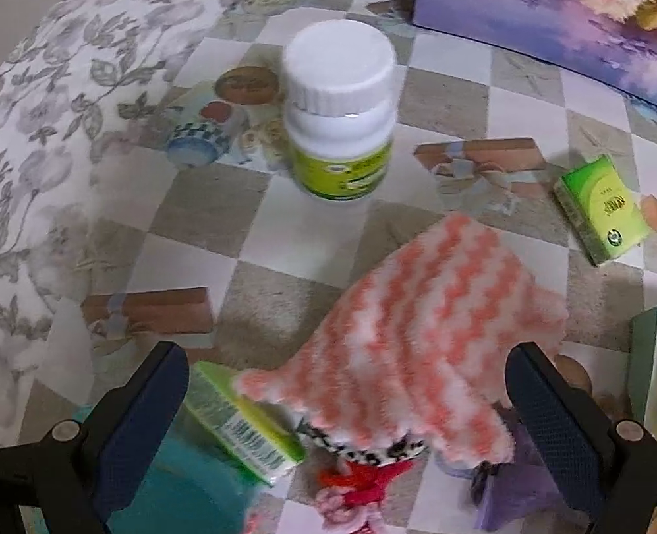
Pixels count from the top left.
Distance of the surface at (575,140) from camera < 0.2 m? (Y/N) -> N
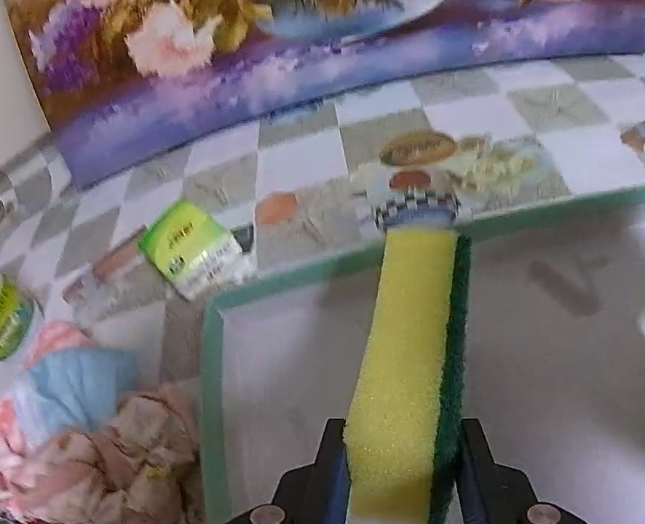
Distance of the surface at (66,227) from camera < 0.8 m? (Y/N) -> Y
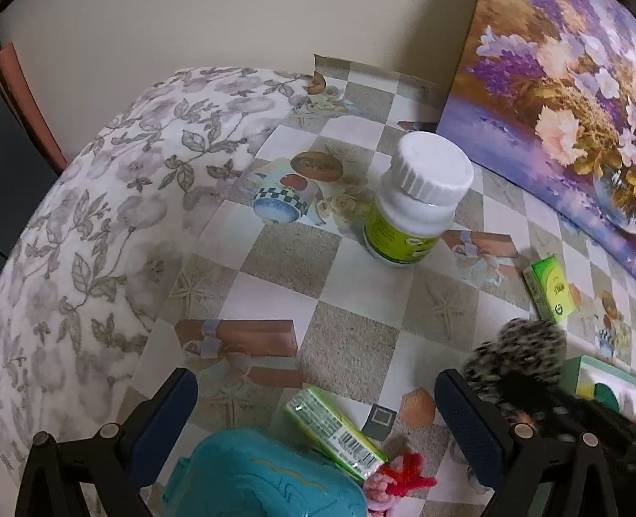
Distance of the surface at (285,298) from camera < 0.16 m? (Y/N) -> N
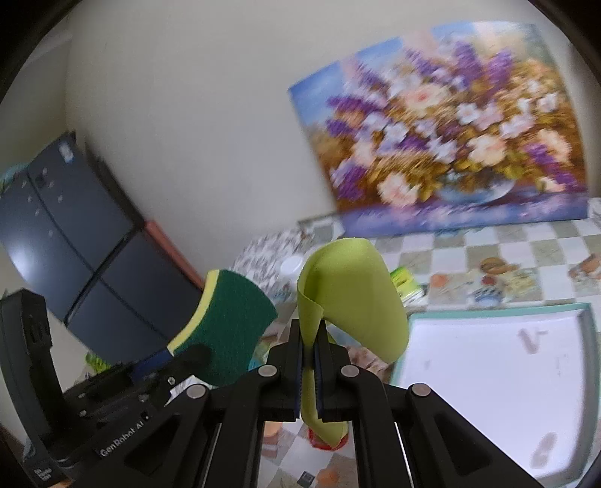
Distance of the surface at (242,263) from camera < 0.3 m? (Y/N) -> N
